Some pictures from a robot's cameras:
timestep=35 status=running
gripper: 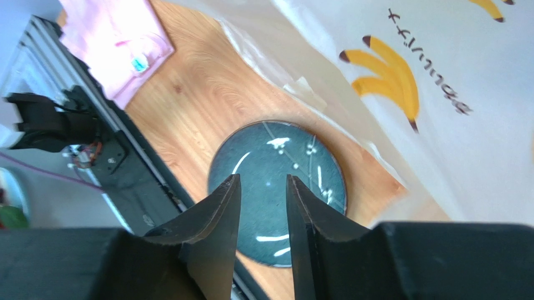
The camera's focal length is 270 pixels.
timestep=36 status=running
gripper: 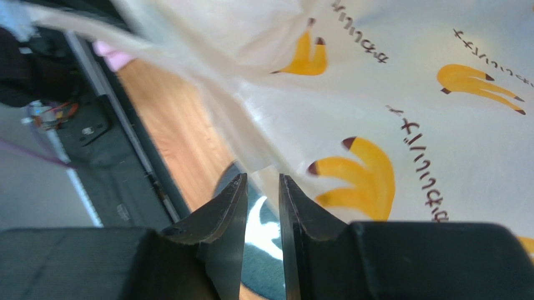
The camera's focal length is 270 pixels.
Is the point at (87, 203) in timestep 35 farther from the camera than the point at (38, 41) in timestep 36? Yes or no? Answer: Yes
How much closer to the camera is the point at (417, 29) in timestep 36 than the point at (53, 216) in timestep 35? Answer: 15.9 in
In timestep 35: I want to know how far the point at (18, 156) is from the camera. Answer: Approximately 25.6 in
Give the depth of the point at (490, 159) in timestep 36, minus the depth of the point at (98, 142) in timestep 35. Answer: -14.4 in
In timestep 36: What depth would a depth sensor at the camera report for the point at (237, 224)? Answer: Approximately 3.7 in
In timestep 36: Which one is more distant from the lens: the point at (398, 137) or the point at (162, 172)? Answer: The point at (162, 172)
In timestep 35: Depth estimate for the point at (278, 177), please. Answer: Approximately 15.4 in
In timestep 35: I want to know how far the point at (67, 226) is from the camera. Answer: Approximately 23.7 in
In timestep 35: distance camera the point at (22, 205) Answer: Approximately 25.1 in
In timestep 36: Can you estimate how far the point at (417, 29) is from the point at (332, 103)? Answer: Approximately 4.6 in
